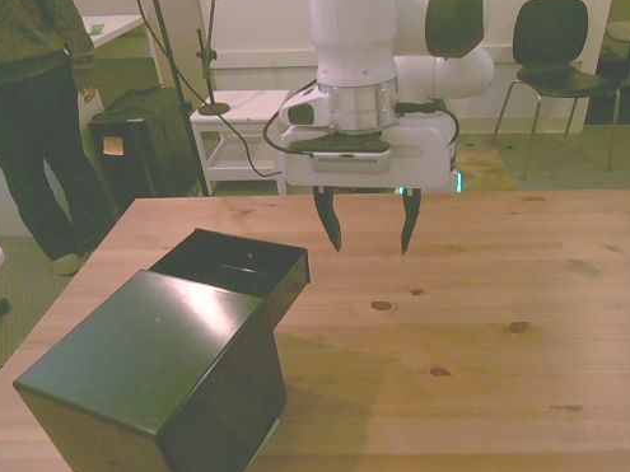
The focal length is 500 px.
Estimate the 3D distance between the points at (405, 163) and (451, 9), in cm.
16.3
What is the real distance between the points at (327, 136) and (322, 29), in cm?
11.4
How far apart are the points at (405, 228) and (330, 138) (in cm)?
14.2
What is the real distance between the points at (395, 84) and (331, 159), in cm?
11.2
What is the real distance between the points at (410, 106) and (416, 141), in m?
0.038
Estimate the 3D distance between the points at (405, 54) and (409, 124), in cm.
9.2
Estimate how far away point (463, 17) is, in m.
0.511
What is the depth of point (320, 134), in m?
0.547
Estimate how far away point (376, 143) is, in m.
0.552
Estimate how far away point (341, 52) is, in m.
0.485
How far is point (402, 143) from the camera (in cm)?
54.5
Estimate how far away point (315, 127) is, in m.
0.539
